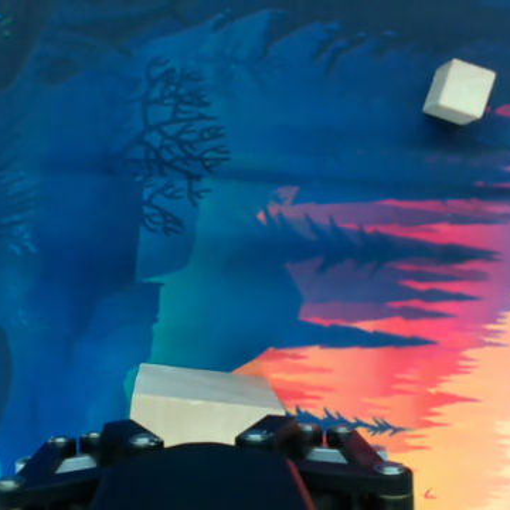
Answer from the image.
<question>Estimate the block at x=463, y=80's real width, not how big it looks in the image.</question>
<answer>Around 2.4 cm, I'd say.</answer>
